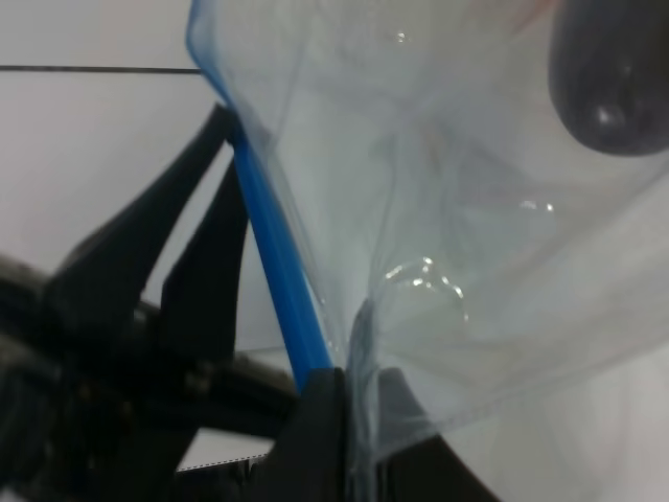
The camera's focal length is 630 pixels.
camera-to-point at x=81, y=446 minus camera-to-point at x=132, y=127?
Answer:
About -62.4 cm
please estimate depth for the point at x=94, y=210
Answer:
About 76.9 cm
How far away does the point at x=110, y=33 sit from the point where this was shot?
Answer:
About 64.9 cm
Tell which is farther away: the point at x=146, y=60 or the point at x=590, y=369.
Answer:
The point at x=146, y=60
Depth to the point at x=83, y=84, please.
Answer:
About 67.3 cm
